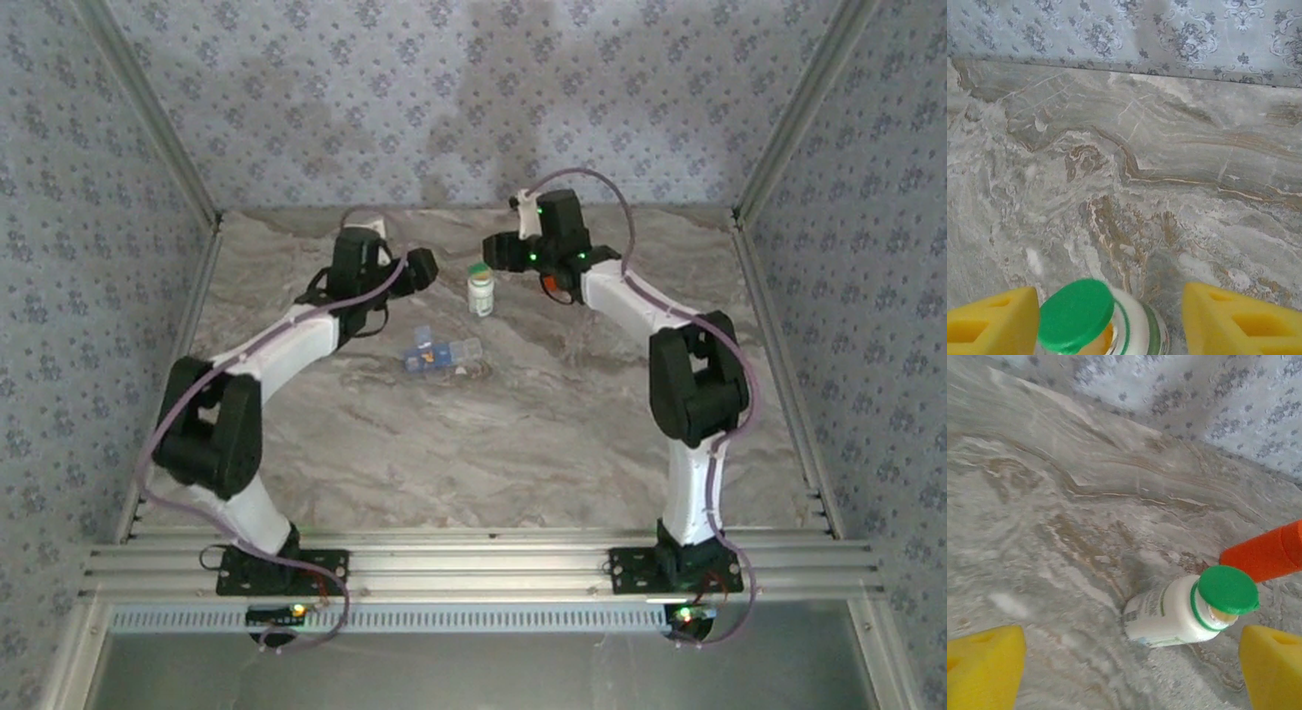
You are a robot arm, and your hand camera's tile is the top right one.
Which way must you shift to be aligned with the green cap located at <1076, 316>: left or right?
left
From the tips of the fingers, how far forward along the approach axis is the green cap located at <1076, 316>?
2.9 centimeters
